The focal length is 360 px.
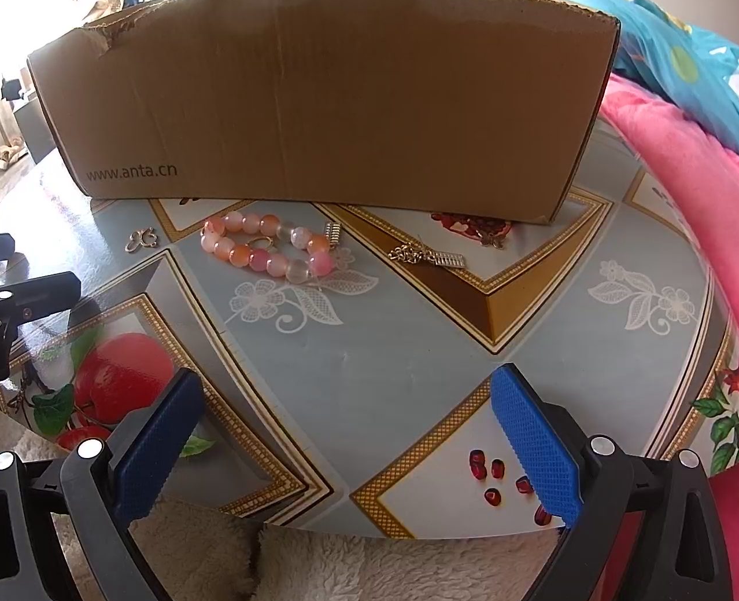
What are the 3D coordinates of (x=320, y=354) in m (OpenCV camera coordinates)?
(-0.025, 0.029, 0.184)

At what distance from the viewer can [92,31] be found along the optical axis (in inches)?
4.89

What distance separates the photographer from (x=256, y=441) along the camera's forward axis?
0.509 ft

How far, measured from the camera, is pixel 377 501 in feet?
0.467

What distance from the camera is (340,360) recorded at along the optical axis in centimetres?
18.3

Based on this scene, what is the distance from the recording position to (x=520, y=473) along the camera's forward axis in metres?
0.148

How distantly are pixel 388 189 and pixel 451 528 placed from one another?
0.209 meters

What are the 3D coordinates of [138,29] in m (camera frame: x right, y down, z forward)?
(-0.138, -0.164, 0.132)

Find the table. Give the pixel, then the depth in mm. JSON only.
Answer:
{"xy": [398, 347], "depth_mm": 189}

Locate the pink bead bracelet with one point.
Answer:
[262, 246]

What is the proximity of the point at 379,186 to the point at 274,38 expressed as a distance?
0.398 feet

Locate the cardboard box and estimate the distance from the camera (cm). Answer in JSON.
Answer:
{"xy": [328, 98], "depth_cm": 18.3}

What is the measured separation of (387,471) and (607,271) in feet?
0.662

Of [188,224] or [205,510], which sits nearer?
[205,510]

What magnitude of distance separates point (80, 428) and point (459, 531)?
0.667ft

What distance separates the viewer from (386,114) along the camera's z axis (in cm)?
19.0

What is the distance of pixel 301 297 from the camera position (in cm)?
20.5

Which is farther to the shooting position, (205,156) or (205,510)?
(205,156)

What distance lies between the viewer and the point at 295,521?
13.5 centimetres
